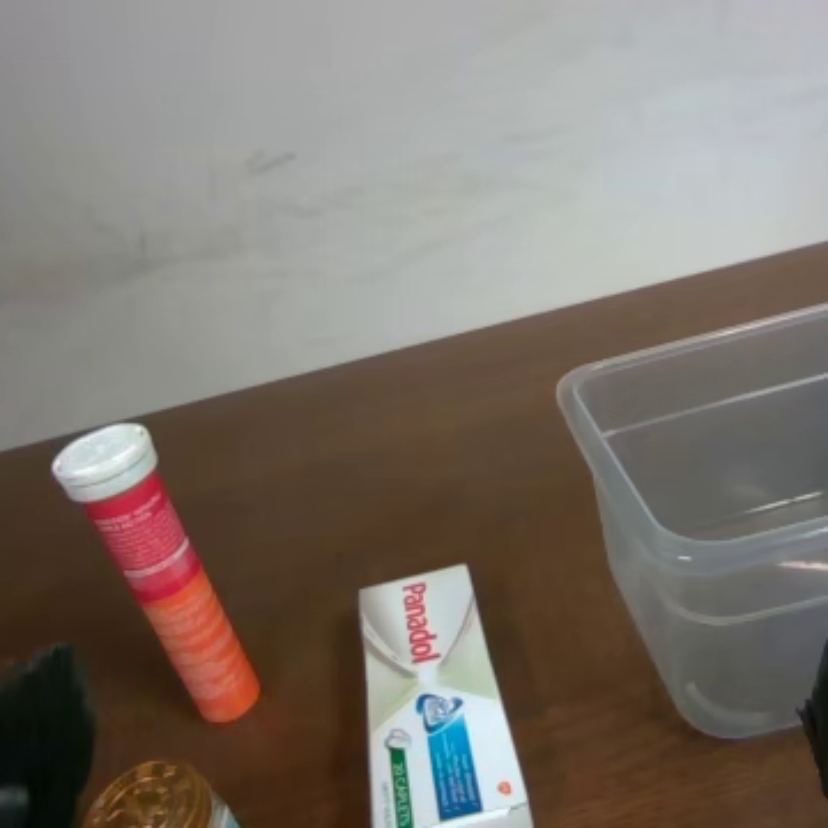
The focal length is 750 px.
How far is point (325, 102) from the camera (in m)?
0.54
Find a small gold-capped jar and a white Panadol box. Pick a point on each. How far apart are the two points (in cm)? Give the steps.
Small gold-capped jar: at (157, 796), depth ≈ 23.2 cm
White Panadol box: at (442, 755), depth ≈ 25.6 cm
Gap across the image ≈ 8.9 cm
Depth gap = 25.6 - 23.2 = 2.4 cm
Distance = sqrt(gap across the image^2 + depth gap^2) = sqrt(8.9^2 + 2.4^2) = 9.2 cm
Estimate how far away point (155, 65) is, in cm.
51.3
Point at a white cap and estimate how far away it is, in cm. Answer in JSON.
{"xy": [104, 461], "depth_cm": 25.3}
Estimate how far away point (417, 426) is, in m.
0.51
